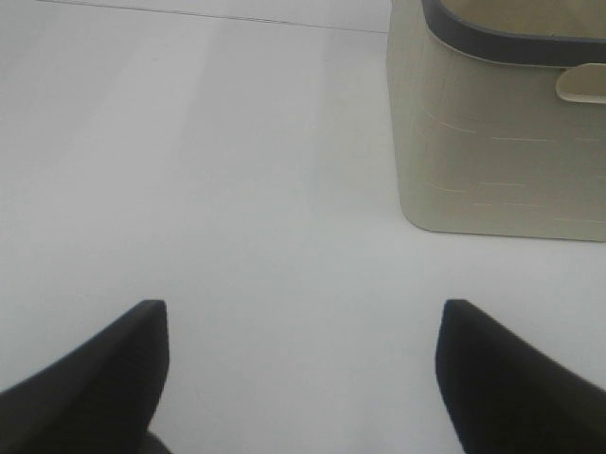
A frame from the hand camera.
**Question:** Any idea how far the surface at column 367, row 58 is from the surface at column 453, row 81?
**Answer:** 13.4 in

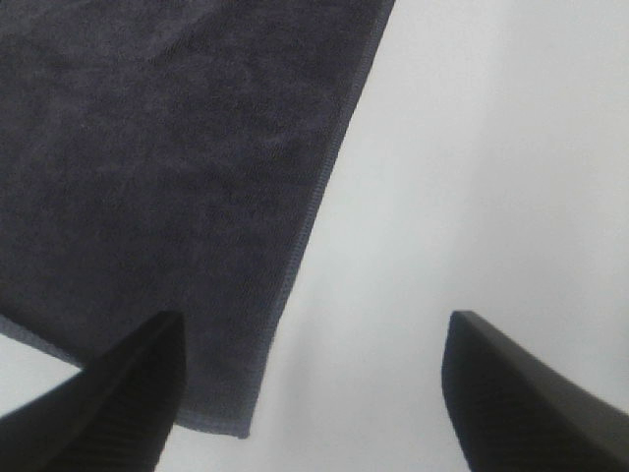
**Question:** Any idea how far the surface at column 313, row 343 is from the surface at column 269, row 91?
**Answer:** 5.4 in

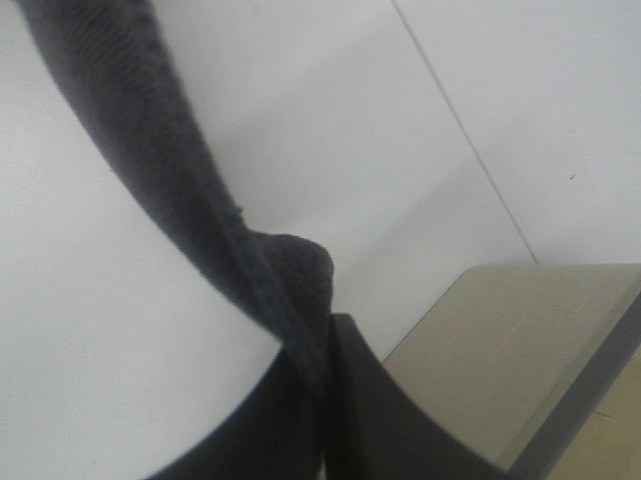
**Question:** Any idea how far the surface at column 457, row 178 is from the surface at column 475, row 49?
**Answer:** 5.0 in

